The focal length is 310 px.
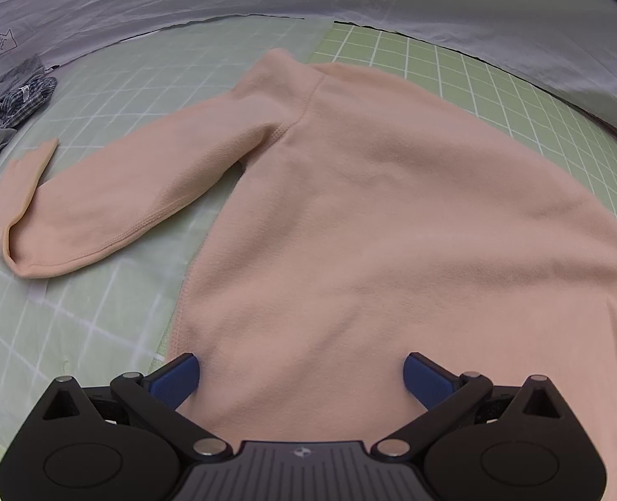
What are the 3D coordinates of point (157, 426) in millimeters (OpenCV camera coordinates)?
(-37, 42, 61)

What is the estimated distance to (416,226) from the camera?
0.18 metres

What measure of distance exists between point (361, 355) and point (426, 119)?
176 mm

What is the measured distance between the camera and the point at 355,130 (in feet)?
0.64

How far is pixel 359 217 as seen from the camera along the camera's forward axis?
188 mm

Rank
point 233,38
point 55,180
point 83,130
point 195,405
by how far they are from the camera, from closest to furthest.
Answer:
point 195,405 → point 55,180 → point 83,130 → point 233,38

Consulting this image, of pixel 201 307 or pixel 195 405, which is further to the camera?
pixel 201 307

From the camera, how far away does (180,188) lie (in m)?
0.17

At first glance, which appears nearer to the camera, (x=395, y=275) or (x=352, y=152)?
(x=395, y=275)

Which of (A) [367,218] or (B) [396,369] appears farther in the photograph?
(A) [367,218]

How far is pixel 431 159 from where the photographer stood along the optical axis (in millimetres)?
193

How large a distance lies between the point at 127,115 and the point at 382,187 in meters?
0.25

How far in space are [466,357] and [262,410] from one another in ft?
0.36

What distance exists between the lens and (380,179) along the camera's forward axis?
0.633 feet

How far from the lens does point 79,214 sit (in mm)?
184

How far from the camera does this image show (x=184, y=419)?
66 millimetres

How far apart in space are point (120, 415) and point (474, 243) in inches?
7.70

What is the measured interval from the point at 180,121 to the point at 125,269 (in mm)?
139

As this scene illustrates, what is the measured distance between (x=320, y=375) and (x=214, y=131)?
0.18 metres

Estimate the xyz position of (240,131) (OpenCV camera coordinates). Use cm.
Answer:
(-4.1, -7.3, 17.7)

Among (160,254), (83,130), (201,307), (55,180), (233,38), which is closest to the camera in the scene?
(201,307)

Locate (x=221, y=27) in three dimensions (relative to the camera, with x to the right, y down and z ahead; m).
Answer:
(-0.120, -0.325, 0.349)

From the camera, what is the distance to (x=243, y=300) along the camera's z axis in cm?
16.1
